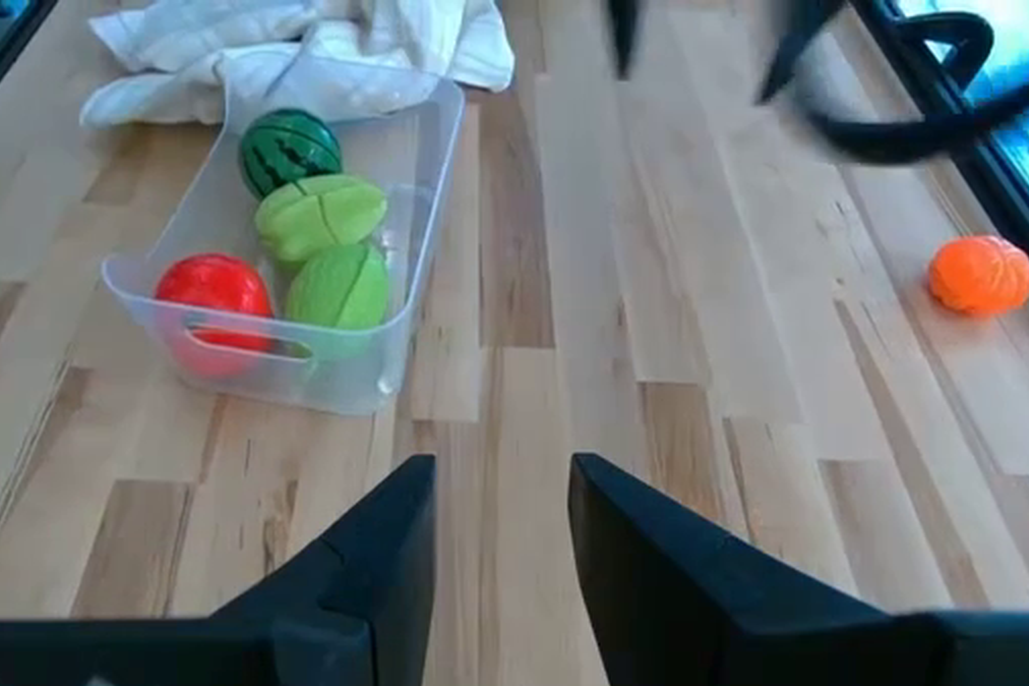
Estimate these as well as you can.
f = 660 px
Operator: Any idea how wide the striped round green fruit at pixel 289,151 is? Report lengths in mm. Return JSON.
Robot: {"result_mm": 56}
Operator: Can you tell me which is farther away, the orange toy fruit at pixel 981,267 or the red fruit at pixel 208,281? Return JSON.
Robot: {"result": "orange toy fruit"}
